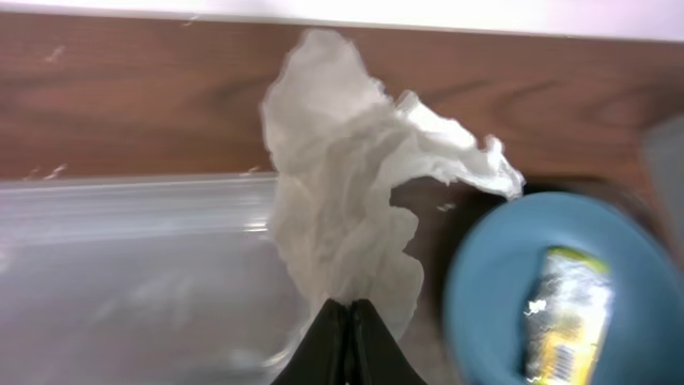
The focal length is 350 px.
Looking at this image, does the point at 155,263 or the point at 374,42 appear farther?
the point at 374,42

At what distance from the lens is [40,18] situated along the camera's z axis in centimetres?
32.6

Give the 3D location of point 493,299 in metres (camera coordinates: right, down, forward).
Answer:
(0.129, 0.092, 0.300)

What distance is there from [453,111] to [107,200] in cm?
32.8

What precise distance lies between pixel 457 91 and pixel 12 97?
415 millimetres

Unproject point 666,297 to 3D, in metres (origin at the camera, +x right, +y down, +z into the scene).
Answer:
(0.260, 0.084, 0.278)

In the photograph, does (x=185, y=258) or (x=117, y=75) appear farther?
(x=117, y=75)

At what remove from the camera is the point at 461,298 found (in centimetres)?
28.9

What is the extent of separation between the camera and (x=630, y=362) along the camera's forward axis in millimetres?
284

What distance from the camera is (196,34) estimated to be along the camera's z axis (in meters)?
0.34

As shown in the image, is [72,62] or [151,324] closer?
[151,324]

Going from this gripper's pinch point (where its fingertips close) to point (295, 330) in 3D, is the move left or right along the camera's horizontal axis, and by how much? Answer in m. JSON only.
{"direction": "left", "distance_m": 0.038}

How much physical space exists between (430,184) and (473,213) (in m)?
0.05

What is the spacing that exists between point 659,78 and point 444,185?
1.042 feet

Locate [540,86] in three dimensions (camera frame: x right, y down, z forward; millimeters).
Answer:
(215, -118, 380)

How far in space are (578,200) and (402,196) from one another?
14.6cm

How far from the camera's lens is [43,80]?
30.9 centimetres

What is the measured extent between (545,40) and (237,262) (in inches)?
16.31

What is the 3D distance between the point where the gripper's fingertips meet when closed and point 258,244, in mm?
207

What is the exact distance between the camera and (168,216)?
288 mm

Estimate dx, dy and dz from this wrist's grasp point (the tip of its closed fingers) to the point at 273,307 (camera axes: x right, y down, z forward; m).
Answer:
(-0.056, 0.057, 0.181)

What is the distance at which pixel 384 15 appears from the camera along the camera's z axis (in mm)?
361

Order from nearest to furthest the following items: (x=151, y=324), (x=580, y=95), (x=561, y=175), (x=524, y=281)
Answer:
(x=151, y=324)
(x=524, y=281)
(x=561, y=175)
(x=580, y=95)

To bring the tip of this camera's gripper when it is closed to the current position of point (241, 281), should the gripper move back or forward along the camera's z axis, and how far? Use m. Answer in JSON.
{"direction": "forward", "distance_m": 0.184}

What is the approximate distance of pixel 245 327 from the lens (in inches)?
10.60

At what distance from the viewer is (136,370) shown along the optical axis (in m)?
0.25

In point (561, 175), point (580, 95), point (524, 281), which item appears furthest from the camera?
point (580, 95)
